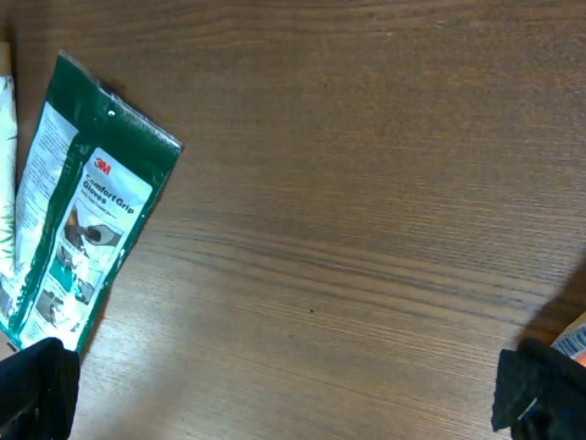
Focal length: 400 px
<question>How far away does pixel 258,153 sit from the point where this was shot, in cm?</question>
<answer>Around 27.5 centimetres.</answer>
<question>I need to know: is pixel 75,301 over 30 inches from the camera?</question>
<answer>No</answer>
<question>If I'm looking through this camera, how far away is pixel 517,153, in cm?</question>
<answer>Around 22.4 centimetres.</answer>
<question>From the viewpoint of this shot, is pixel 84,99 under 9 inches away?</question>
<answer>No</answer>
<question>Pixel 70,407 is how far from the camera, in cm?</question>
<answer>8.7 centimetres, roughly.</answer>
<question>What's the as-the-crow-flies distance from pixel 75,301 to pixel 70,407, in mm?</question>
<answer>Best guess: 300 millimetres.</answer>
